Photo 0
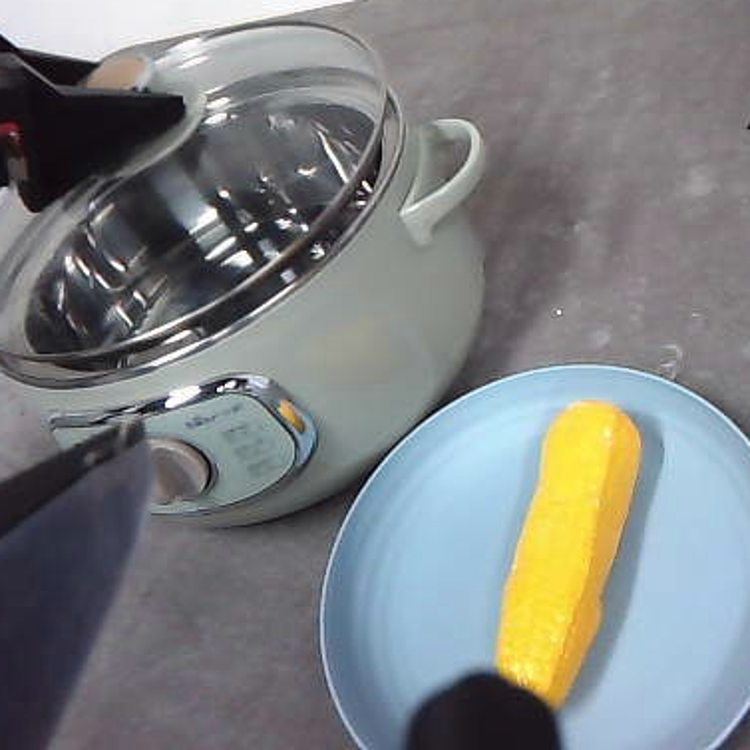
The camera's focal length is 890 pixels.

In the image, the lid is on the left.
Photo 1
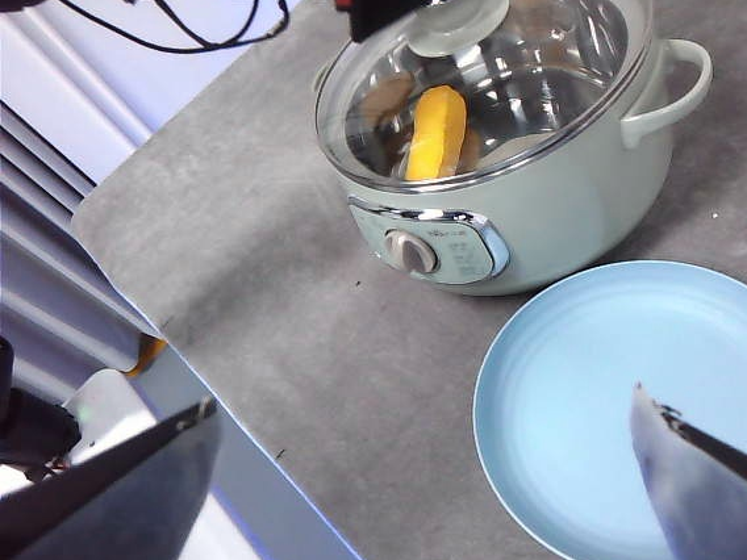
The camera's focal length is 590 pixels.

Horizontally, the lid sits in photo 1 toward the right.
